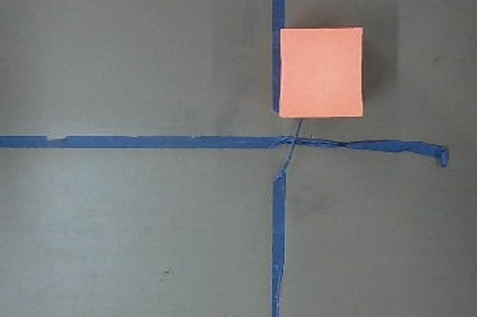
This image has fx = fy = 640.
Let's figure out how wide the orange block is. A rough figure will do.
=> roughly 56 millimetres
